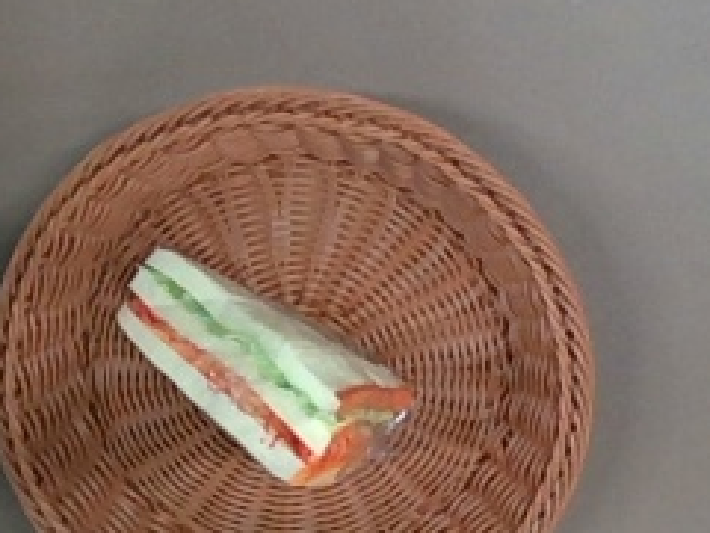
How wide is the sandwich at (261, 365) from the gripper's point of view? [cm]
A grasp on the sandwich at (261, 365) requires a jaw opening of about 5.9 centimetres.

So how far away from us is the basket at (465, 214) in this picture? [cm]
In camera coordinates, the basket at (465, 214) has a depth of 56.2 centimetres.

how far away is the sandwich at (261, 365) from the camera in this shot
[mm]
The range from the camera to the sandwich at (261, 365) is 506 millimetres.

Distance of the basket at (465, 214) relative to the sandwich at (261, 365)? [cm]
The direct distance between the sandwich at (261, 365) and the basket at (465, 214) works out to 12.9 centimetres.

